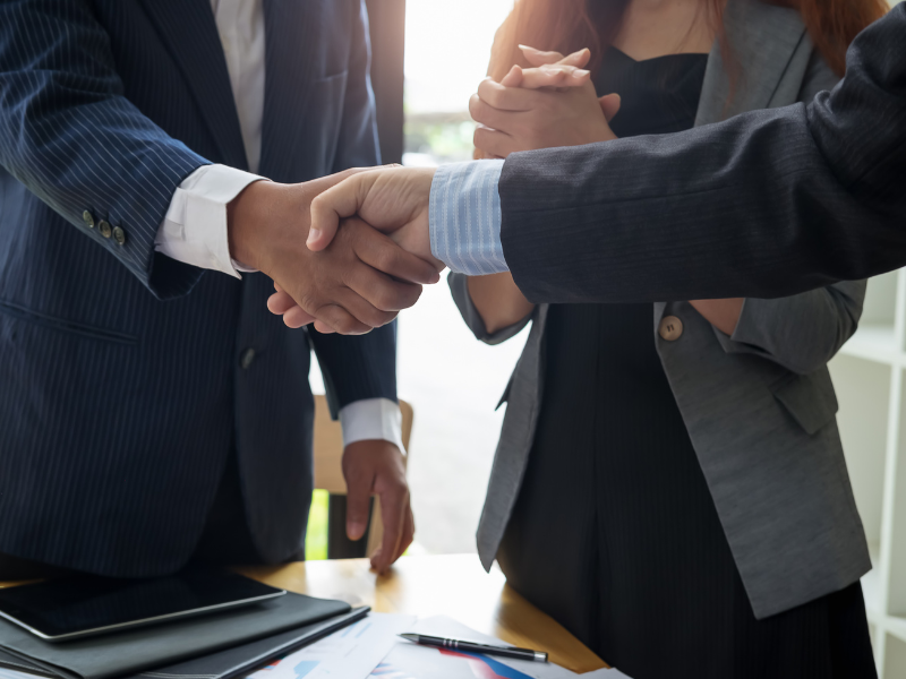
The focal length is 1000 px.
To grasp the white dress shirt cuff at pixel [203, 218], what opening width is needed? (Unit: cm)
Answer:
About 9.5cm
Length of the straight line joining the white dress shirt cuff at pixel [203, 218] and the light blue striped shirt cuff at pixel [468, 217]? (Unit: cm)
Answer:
About 24.7cm
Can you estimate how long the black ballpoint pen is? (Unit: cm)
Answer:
About 13.1cm
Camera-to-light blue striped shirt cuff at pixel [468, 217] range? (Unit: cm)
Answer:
About 83.3cm
